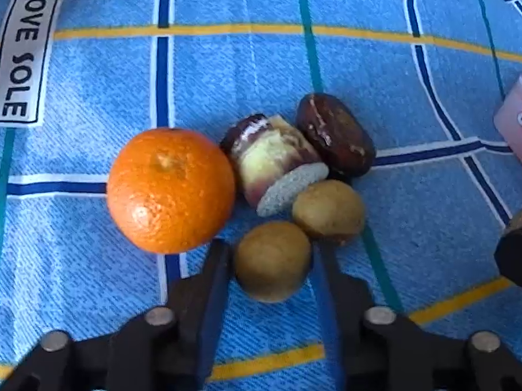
the orange located at (169, 189) width across: 4 centimetres.
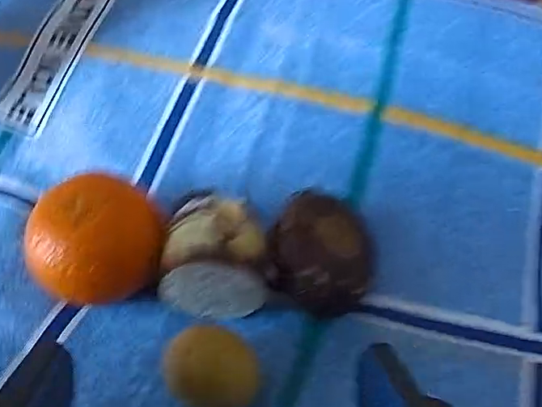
the dark round fruit located at (319, 252) width across: 4 centimetres.
